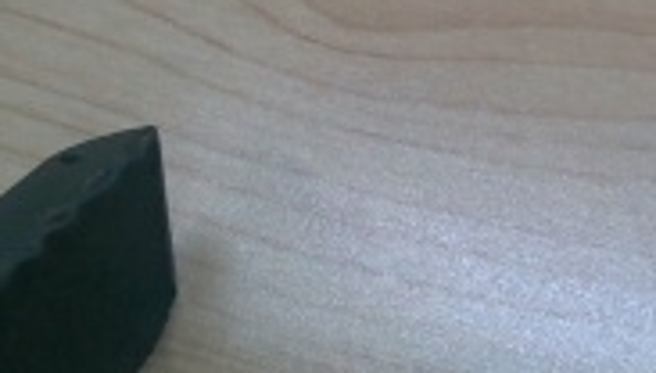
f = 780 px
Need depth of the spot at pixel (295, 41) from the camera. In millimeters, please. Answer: It's about 120 millimeters away.
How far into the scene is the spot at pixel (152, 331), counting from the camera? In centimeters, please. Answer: It's about 9.4 centimeters away.
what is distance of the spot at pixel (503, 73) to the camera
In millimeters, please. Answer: 113 millimeters.
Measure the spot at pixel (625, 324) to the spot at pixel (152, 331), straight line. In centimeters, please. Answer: Best guess: 5.7 centimeters.
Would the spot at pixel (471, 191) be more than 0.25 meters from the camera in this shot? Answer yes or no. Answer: no
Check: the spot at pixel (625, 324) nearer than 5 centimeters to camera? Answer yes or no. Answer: no
